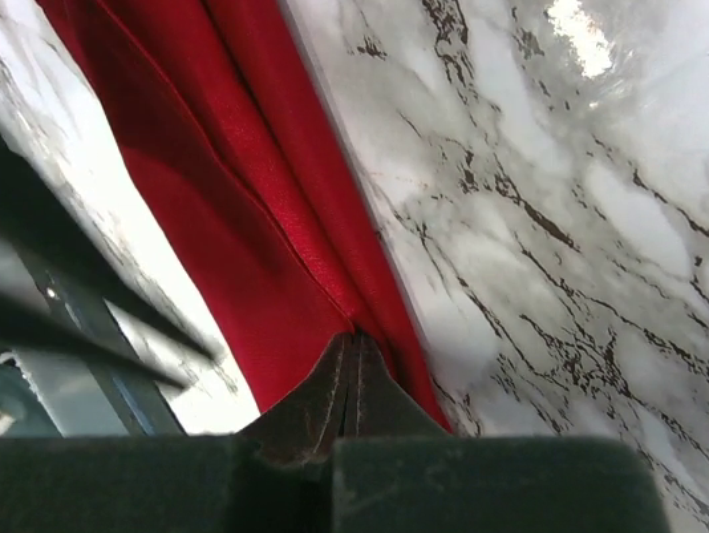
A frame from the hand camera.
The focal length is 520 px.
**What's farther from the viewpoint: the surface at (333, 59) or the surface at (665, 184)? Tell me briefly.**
That would be the surface at (333, 59).

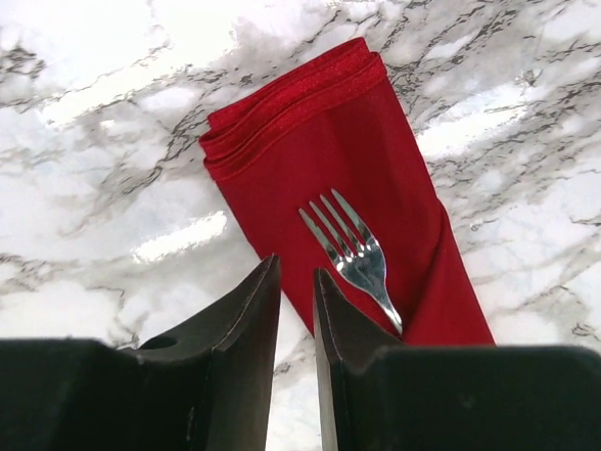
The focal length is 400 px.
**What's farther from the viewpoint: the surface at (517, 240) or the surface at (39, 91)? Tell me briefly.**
That would be the surface at (517, 240).

